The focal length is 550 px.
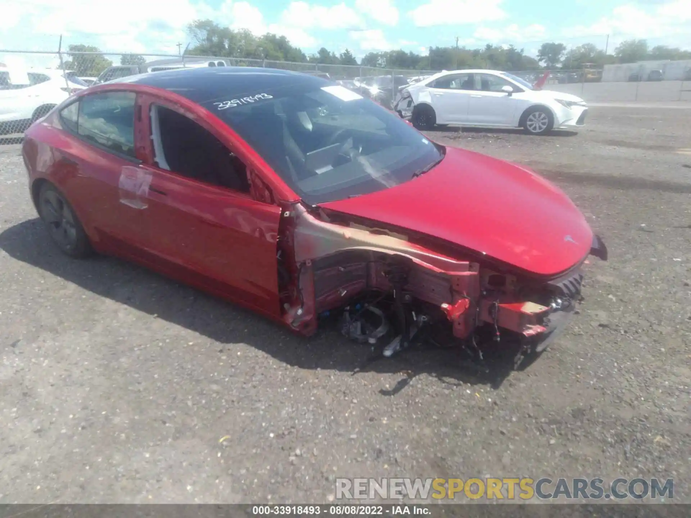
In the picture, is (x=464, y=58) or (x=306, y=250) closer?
(x=306, y=250)

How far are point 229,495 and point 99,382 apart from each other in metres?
1.30

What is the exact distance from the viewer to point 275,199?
328 centimetres

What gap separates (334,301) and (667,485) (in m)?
1.96

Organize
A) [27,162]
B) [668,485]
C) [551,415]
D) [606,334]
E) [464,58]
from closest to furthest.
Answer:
1. [668,485]
2. [551,415]
3. [606,334]
4. [27,162]
5. [464,58]

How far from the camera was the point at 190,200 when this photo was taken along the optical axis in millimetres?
3615

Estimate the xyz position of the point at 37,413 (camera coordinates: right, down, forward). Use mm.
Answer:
(-1690, 848, 3035)

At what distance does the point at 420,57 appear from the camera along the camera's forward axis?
50.2 meters

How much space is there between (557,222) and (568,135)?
393 inches

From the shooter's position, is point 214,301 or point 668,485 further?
point 214,301

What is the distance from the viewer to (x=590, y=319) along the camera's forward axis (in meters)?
3.77

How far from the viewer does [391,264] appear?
10.3ft

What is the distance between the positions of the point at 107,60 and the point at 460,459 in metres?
15.6

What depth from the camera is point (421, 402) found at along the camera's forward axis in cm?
300

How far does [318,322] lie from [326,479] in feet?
4.24

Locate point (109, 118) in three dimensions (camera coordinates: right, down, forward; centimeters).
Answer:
(-183, -109, 430)

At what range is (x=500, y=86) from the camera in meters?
12.9

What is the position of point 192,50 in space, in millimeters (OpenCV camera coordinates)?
(-10575, -14436, 38312)

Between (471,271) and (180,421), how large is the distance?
1.73 metres

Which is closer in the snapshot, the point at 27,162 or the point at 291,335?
the point at 291,335

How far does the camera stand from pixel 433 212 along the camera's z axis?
3.20 meters

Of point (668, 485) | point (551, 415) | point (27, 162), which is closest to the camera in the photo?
point (668, 485)

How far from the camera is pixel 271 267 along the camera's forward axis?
333cm
